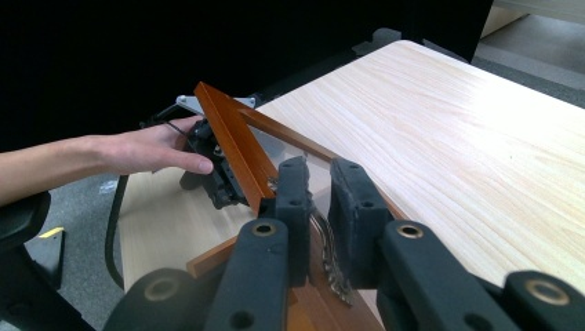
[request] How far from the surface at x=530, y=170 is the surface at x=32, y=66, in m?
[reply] Roughly 1.045 meters
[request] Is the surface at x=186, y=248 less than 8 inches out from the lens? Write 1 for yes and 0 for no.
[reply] 0
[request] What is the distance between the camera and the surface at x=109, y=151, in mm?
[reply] Roughly 332 millimeters
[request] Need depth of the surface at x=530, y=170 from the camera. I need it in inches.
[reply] Roughly 13.5 inches
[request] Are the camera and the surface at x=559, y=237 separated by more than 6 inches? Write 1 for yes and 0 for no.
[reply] 1
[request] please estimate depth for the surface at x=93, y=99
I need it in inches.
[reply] Roughly 33.3 inches
